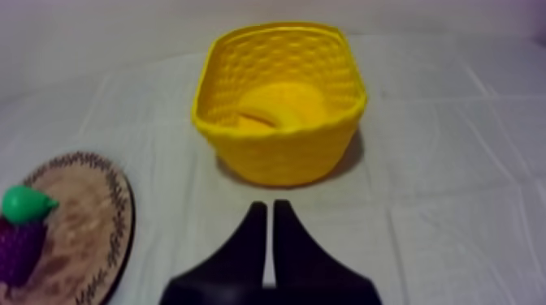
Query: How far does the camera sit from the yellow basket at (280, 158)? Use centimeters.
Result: approx. 31.4 cm
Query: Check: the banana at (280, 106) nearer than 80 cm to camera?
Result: yep
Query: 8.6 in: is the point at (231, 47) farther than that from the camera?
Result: yep
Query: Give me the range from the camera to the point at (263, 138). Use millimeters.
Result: approx. 284 mm
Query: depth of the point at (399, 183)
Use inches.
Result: approx. 14.2 in
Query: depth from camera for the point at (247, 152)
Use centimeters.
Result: approx. 30.7 cm
